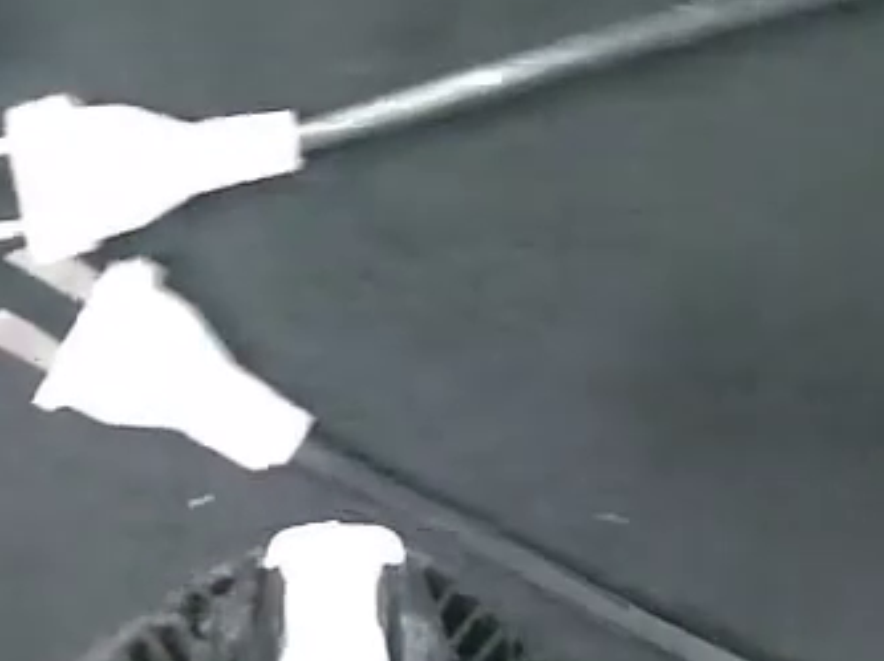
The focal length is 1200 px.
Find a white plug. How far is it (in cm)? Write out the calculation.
Position in the image: (102, 168)
Endpoints: (93, 106), (134, 229)
Size in the image = √((134 − 93)² + (229 − 106)²) = 130 px
Actual size ≈ 2.0 cm
Distance from the camera = focal length × actual size / size in the image = 1200 × 2.0 / 130 = 18.5 cm
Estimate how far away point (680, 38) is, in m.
0.185
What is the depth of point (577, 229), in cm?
19.2
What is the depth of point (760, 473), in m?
0.198
